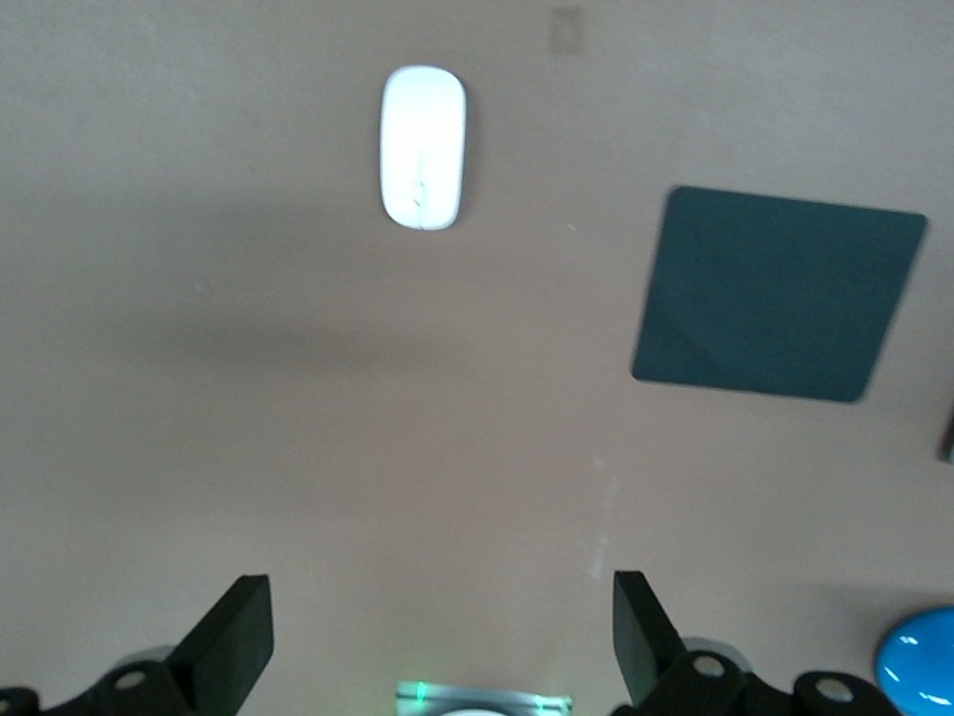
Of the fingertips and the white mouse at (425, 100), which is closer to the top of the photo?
the white mouse at (425, 100)
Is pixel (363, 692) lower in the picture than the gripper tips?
yes
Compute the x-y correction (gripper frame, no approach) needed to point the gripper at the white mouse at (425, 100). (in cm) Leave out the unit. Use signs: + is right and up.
[-3, 23]
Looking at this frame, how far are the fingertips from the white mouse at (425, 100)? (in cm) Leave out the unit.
36
